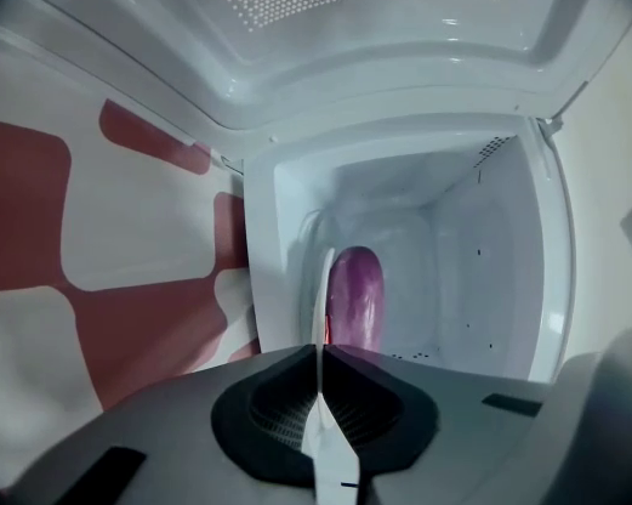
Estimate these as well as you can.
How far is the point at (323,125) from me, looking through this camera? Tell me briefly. Estimated at 9.8 centimeters.
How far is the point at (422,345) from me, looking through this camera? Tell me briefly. Estimated at 30.5 centimeters.
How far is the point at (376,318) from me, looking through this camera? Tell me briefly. Estimated at 14.0 centimeters.
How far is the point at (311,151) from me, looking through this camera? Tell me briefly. Estimated at 11.7 centimeters.
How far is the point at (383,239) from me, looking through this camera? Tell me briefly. Estimated at 33.9 centimeters.
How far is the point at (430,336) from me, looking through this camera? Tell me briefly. Estimated at 30.3 centimeters.
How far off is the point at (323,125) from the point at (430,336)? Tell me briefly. About 38.4 centimeters apart.
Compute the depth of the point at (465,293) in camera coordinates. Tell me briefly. That's 22.7 centimeters.
